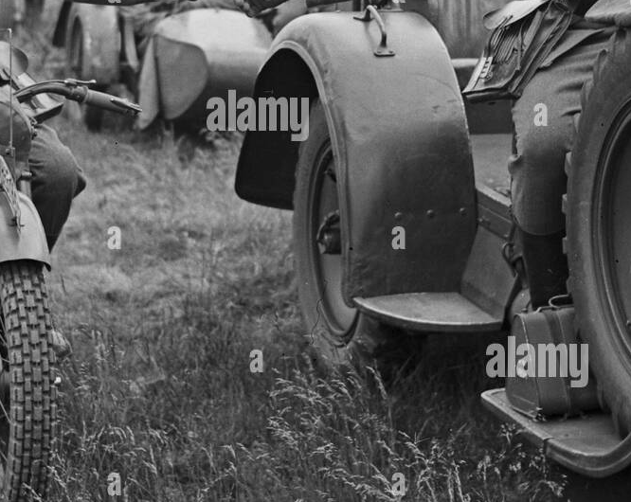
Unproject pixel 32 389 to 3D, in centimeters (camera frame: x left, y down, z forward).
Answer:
(74, 36, 447)

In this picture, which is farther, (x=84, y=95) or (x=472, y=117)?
(x=472, y=117)

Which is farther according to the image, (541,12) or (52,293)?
(52,293)

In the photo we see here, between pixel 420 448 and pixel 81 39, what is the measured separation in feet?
23.9

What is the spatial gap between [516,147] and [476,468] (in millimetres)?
950

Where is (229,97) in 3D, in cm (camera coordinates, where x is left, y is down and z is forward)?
(51, -92, 1018)

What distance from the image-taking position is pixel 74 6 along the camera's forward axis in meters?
12.5

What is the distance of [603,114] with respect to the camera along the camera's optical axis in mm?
4241

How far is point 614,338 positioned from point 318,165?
2015mm

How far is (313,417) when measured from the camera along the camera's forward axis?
17.6ft

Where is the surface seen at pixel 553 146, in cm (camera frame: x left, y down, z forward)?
(-65, -29, 472)

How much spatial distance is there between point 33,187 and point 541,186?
162 cm

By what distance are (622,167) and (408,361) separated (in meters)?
1.64

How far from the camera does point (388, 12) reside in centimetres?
586

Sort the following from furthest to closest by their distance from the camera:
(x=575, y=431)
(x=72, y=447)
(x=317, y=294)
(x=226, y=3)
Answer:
1. (x=226, y=3)
2. (x=317, y=294)
3. (x=72, y=447)
4. (x=575, y=431)

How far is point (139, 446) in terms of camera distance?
5113 mm

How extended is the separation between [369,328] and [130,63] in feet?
21.1

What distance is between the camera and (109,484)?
489 centimetres

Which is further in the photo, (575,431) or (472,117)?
(472,117)

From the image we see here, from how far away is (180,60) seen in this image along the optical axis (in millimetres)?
10392

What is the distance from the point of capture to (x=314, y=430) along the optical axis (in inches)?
207

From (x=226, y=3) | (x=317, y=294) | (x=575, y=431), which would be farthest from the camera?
(x=226, y=3)

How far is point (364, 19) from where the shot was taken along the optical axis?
229 inches
